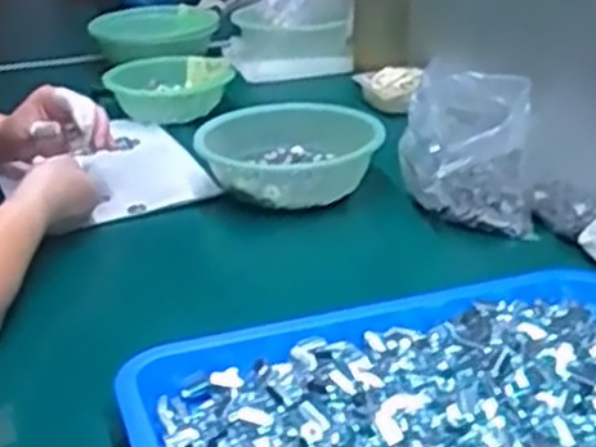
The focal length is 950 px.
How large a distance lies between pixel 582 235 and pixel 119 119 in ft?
1.95

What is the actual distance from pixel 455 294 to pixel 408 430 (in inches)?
7.51

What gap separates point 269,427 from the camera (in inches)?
22.11

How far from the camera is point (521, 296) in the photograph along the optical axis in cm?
71.7

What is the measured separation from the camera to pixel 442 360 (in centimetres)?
61.2

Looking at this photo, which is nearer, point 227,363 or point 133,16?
point 227,363

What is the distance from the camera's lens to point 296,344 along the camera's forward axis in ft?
2.19

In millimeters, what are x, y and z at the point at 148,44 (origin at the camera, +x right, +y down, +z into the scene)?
(-208, -247, 1326)

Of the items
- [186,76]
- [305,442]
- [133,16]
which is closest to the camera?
[305,442]

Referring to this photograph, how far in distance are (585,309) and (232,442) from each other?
286mm

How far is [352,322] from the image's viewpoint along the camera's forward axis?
2.246ft

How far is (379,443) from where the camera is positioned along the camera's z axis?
53.6cm

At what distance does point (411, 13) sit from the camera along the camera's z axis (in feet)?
4.18

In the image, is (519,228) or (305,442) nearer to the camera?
(305,442)

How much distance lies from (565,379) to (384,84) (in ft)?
2.13

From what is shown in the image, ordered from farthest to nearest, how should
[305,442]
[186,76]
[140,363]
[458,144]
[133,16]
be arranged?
[133,16] → [186,76] → [458,144] → [140,363] → [305,442]

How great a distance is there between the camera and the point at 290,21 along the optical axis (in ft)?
4.44

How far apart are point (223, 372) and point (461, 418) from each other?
170 mm

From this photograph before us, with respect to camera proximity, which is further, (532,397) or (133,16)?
(133,16)

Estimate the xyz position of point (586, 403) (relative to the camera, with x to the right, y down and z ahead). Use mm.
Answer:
(176, 111, 591)

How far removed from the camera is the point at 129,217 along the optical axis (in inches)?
37.03

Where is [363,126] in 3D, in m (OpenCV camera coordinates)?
(0.067, -0.101, 1.016)

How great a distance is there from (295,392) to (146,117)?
660 mm
